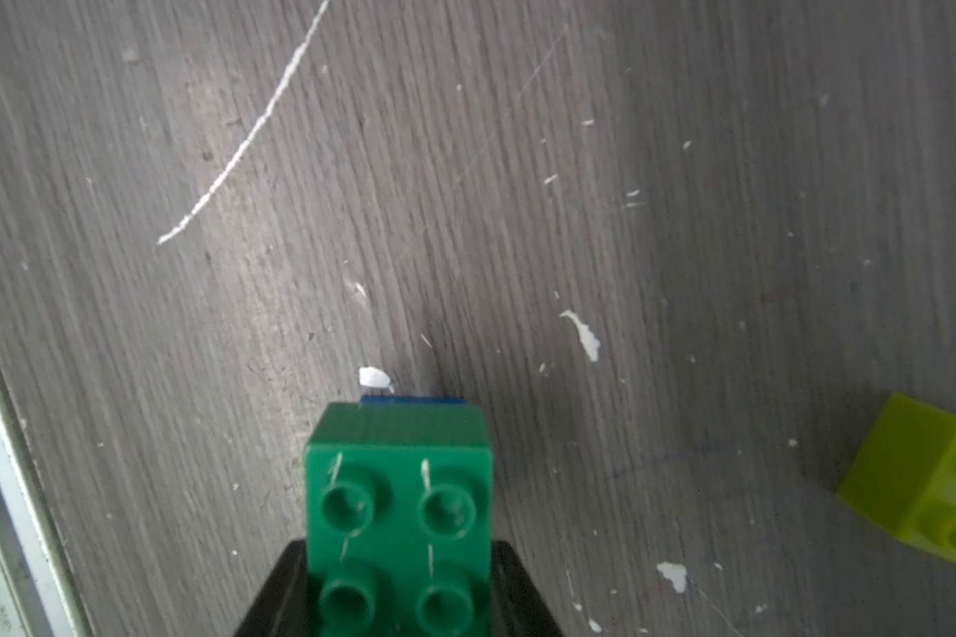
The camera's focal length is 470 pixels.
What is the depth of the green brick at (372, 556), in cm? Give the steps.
Real size: about 3.1 cm
Edge pixels: (307, 556), (489, 556)
Apparent size = 489 - 307 = 182 px
Distance = focal length * real size / apparent size = 470 * 3.1 / 182 = 8.0 cm
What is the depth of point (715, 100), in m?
0.118
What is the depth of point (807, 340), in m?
0.125
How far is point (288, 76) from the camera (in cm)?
12.6
